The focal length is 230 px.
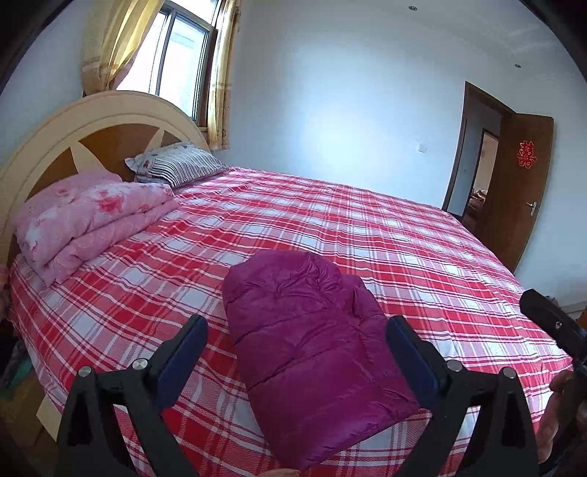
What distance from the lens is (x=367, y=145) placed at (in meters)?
2.12

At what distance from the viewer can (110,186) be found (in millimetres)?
501

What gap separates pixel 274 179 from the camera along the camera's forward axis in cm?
136.2

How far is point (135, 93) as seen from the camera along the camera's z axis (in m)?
0.72

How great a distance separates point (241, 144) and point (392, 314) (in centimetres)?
245.0

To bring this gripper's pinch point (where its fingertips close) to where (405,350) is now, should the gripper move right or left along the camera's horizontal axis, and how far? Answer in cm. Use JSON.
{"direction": "right", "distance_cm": 5.0}

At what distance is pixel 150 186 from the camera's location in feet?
2.10

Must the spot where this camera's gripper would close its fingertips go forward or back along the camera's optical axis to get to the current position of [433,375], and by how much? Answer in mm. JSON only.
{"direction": "back", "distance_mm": 69}

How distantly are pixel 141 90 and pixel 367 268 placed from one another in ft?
5.33

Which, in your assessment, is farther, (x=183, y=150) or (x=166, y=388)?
(x=183, y=150)

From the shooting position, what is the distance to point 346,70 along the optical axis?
1.74 metres

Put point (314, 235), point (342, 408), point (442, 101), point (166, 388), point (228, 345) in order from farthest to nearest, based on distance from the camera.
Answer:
1. point (442, 101)
2. point (314, 235)
3. point (228, 345)
4. point (342, 408)
5. point (166, 388)

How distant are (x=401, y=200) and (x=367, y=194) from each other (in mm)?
272

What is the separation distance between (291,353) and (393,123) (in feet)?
8.18

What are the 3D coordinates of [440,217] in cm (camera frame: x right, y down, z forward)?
(87.6, -21.1, 115.2)

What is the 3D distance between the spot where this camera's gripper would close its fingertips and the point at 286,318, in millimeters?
160

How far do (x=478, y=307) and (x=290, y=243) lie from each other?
570 mm

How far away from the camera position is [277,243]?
0.62 meters

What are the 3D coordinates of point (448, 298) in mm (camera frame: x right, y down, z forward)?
(403, 121, 484)

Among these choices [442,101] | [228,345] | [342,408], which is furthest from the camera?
[442,101]

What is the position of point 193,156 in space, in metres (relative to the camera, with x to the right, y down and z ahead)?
(-0.595, -0.563, 1.150)

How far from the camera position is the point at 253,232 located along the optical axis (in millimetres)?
656

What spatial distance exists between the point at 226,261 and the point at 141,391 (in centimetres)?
47.7

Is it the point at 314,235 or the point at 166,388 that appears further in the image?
the point at 314,235

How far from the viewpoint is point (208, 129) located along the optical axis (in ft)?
5.29

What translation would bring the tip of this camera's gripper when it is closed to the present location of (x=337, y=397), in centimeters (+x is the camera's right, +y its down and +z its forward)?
(4.5, 11.8, 6.9)

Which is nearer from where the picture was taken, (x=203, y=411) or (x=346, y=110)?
(x=203, y=411)
